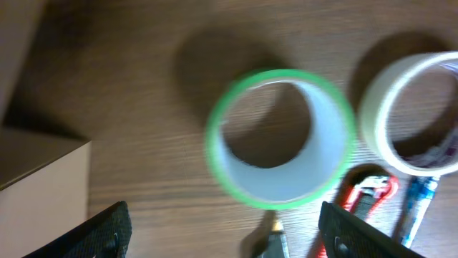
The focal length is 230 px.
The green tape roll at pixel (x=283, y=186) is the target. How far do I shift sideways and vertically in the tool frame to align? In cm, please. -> right 4.0, down 3.6
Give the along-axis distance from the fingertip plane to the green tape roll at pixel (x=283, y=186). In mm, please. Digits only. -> 62
